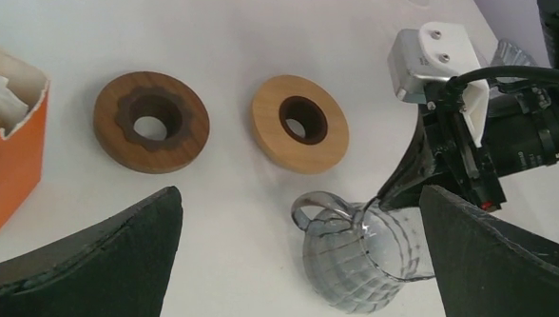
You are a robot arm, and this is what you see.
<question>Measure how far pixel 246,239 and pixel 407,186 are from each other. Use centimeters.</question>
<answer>15.8 centimeters</answer>
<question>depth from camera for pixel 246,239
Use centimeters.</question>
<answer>39.0 centimeters</answer>
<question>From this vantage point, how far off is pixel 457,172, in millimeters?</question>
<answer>278 millimeters</answer>
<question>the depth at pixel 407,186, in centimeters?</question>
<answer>32.1 centimeters</answer>
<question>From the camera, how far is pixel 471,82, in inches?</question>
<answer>8.6 inches</answer>
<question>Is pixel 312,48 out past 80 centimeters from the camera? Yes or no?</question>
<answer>No</answer>
